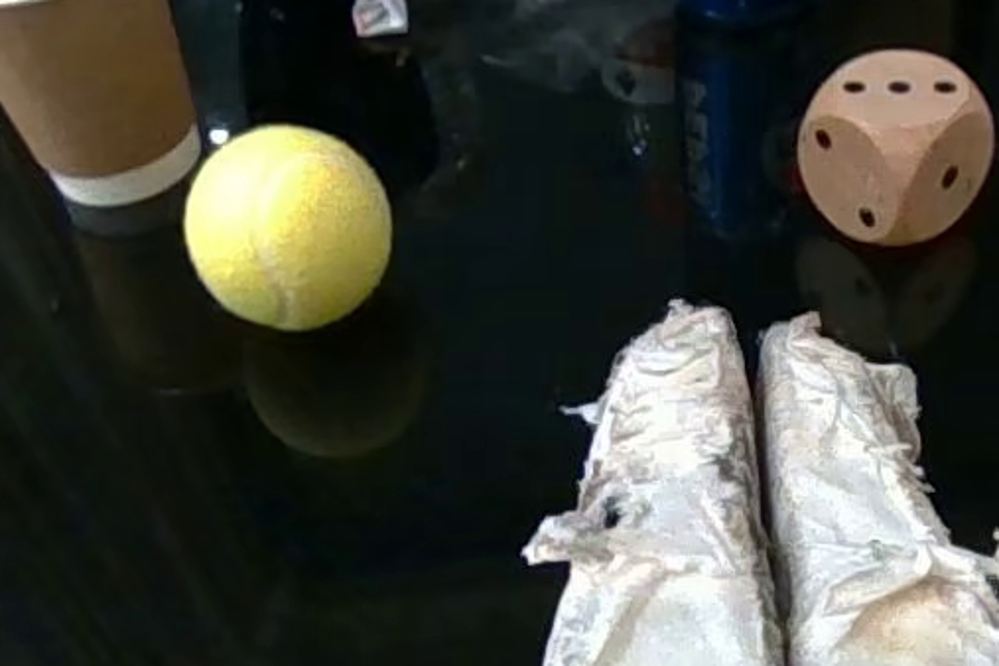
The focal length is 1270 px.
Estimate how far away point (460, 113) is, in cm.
51.6
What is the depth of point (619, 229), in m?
0.46
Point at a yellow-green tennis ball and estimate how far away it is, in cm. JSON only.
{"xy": [290, 227], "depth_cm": 39.6}
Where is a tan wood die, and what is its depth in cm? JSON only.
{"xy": [893, 146], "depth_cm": 41.5}
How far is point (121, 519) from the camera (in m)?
0.39
